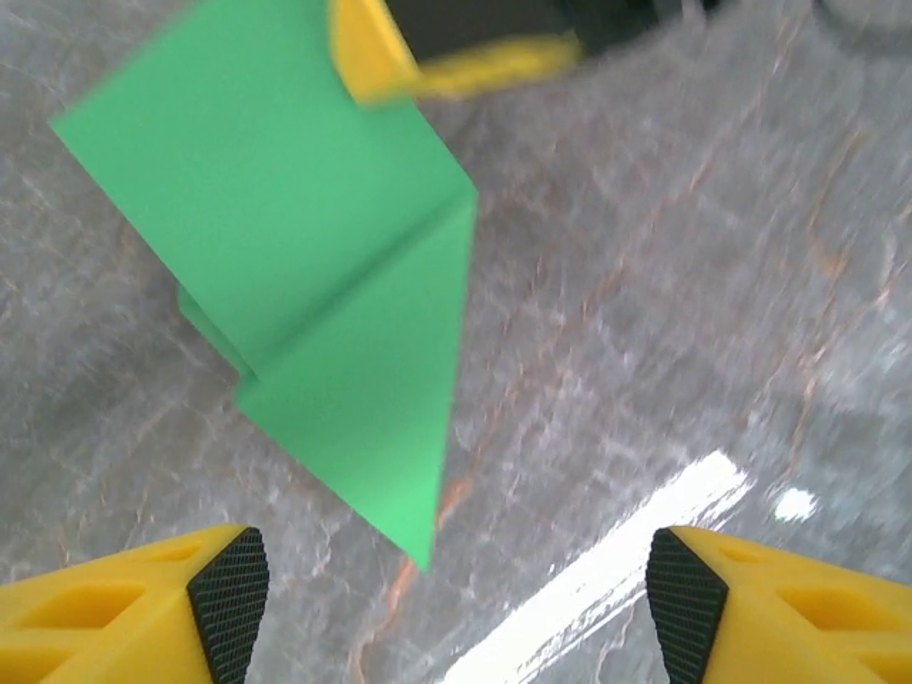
If the gripper were to line up with the green paper at x=285, y=214, would it shift left or right?
1. left
2. right

1

What forward advance puts the fingertips level with the green paper at x=285, y=214?
1. 287 millimetres
2. 94 millimetres
3. 164 millimetres
4. 504 millimetres

2

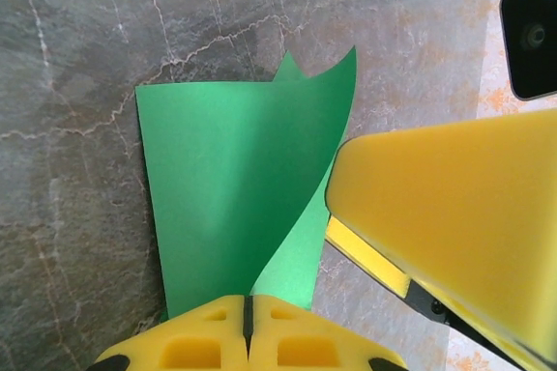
What forward advance puts the fingertips level with the paper at x=228, y=183?
1. 21 millimetres
2. 79 millimetres
3. 11 millimetres
4. 41 millimetres

1

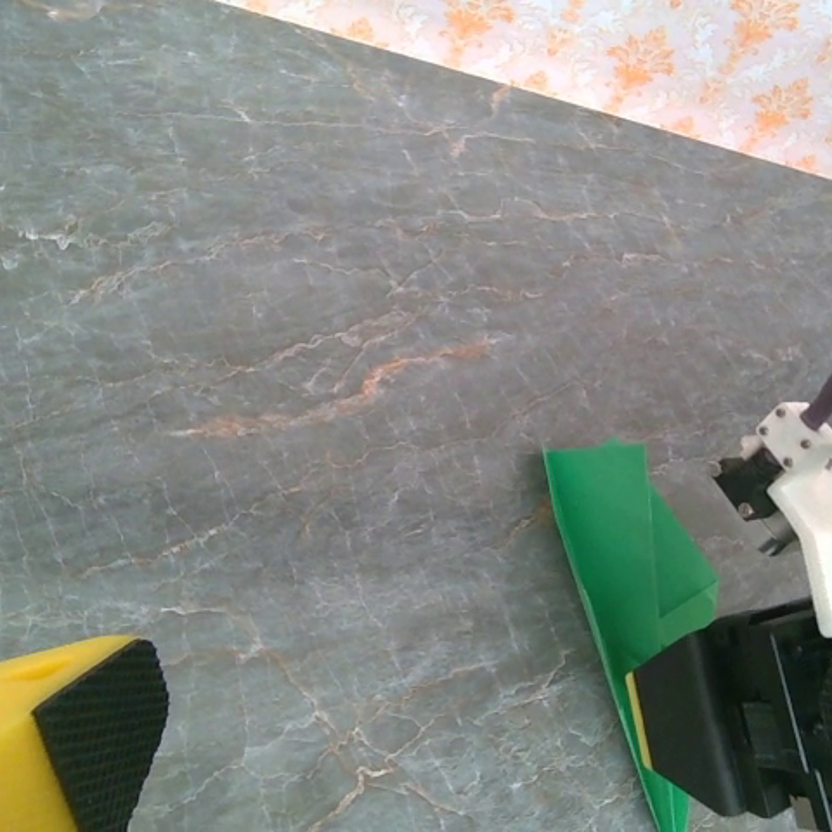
What forward advance puts the fingertips level with the plane at x=624, y=557?
1. 310 millimetres
2. 211 millimetres

2

